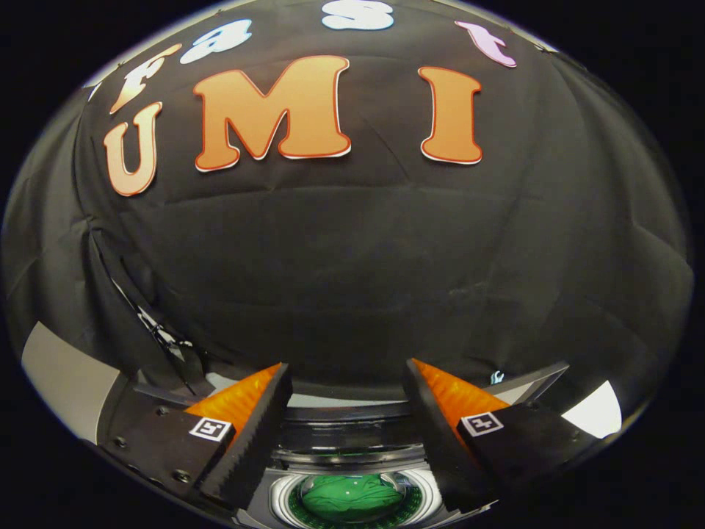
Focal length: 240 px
Which has the lower depth value, the spot at pixel [394, 348] or the spot at pixel [230, 371]?
[A] the spot at pixel [230, 371] [B] the spot at pixel [394, 348]
[B] the spot at pixel [394, 348]
I'd like the distance from the camera to the spot at pixel [458, 330].
[A] 313 mm [B] 1271 mm [C] 797 mm [D] 499 mm
[C] 797 mm
Give me the range from the camera to the spot at pixel [241, 363].
[A] 951 mm [B] 471 mm
[A] 951 mm
What distance is the spot at pixel [327, 269] from the camera at?
[A] 401 mm [B] 663 mm
[B] 663 mm
How far away does the spot at pixel [421, 217] sit from the point where this was shot?
[A] 88 mm [B] 166 mm [C] 586 mm [D] 312 mm
[C] 586 mm
The spot at pixel [359, 285] — depth?
[A] 976 mm [B] 691 mm
[B] 691 mm
